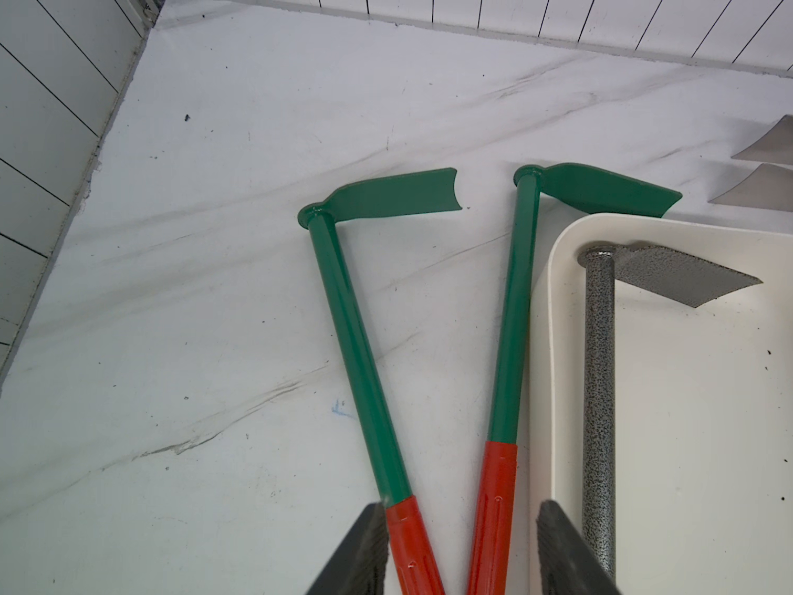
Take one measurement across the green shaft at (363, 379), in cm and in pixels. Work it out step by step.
Real size ≈ 22.1 cm
Edge pixels: (316, 212), (398, 502)
Size in pixels = √((398 - 316)² + (502 - 212)²) = 301 px
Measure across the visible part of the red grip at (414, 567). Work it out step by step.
Real size ≈ 2.5 cm
Edge pixels: (397, 572), (435, 562)
Size in pixels = √((435 - 397)² + (572 - 562)²) = 39 px
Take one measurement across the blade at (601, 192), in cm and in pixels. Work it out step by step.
Real size ≈ 10.7 cm
Edge pixels: (544, 176), (666, 211)
Size in pixels = √((666 - 544)² + (211 - 176)²) = 127 px
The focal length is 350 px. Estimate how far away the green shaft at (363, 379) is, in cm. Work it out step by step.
Distance = focal length · real size / size in pixels = 350 · 22.1 / 301 = 25.7 cm
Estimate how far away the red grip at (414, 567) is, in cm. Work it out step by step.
Distance = focal length · real size / size in pixels = 350 · 2.5 / 39 = 22.4 cm
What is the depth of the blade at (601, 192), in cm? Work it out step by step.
Distance = focal length · real size / size in pixels = 350 · 10.7 / 127 = 29.5 cm
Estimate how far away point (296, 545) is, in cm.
24.4
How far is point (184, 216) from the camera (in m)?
0.306
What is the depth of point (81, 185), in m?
0.336
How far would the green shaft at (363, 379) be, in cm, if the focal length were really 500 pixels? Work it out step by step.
Distance = focal length · real size / size in pixels = 500 · 22.1 / 301 = 36.7 cm
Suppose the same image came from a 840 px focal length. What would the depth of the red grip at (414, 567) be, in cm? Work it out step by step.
Distance = focal length · real size / size in pixels = 840 · 2.5 / 39 = 53.8 cm
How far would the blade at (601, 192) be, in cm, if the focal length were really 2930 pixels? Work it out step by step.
Distance = focal length · real size / size in pixels = 2930 · 10.7 / 127 = 246.9 cm
